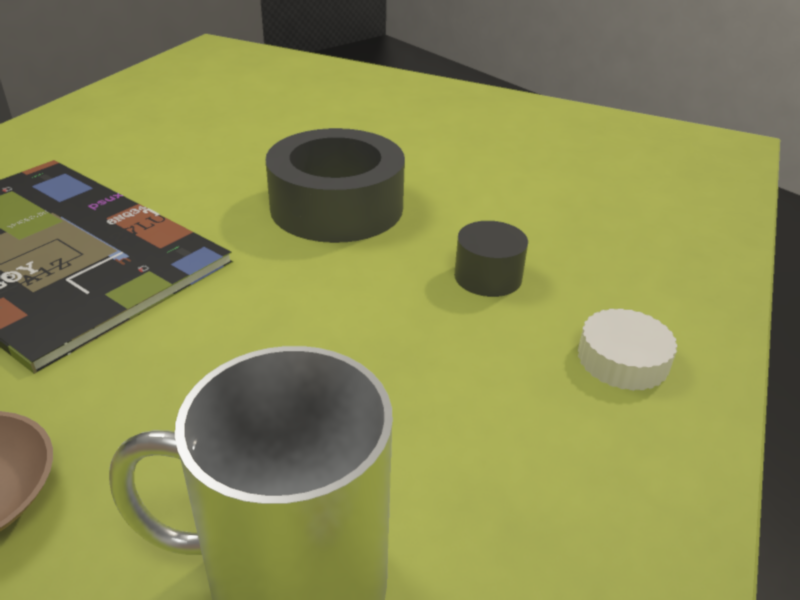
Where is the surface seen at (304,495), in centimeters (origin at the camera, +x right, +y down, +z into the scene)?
(-3.3, 6.7, 24.8)

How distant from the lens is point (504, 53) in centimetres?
330.9

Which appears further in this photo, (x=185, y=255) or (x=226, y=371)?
(x=185, y=255)

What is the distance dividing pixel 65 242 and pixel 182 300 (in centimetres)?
11.7

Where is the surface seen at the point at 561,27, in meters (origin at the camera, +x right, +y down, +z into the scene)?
(0.673, -1.136, 3.025)

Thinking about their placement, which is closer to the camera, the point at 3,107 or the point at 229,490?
the point at 229,490

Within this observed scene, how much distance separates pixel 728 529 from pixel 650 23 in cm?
272.7

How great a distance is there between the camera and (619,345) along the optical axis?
18.16 inches

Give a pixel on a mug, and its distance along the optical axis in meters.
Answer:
(277, 450), 0.342 meters

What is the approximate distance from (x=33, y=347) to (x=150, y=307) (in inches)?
3.13

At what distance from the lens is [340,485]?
9.90 inches

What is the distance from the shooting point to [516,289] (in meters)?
0.538

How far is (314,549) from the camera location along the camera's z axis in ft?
0.867

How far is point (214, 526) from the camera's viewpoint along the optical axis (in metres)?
0.264

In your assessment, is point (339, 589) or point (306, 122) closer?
point (339, 589)

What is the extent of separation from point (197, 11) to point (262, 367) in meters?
1.537

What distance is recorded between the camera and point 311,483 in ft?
1.178

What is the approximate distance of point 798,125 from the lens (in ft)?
8.070
